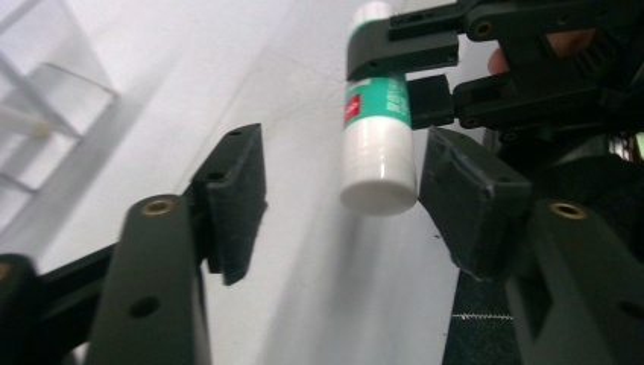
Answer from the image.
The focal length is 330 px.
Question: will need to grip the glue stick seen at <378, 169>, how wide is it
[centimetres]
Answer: 2.3 centimetres

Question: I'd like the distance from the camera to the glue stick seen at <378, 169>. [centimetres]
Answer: 10.2 centimetres

